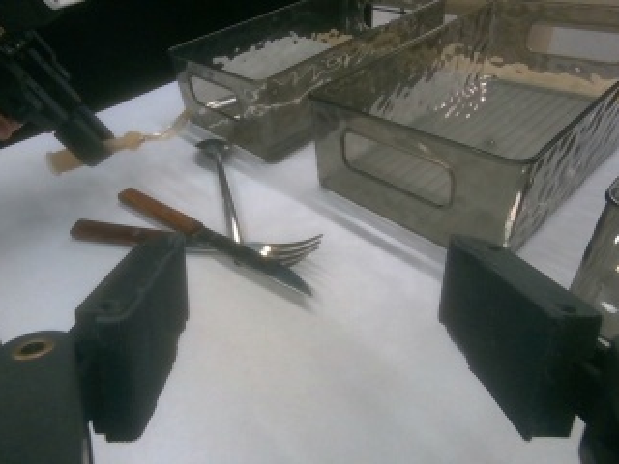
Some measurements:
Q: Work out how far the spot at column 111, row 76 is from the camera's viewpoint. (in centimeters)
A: Around 107.7 cm.
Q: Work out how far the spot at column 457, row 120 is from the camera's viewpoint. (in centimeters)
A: Around 39.6 cm.
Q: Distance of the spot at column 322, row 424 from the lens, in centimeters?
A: Around 19.6 cm.
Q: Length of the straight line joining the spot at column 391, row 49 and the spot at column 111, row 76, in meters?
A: Around 0.931 m.
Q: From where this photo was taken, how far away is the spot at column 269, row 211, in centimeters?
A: Around 32.2 cm.
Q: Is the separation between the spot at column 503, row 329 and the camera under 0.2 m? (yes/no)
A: Yes.
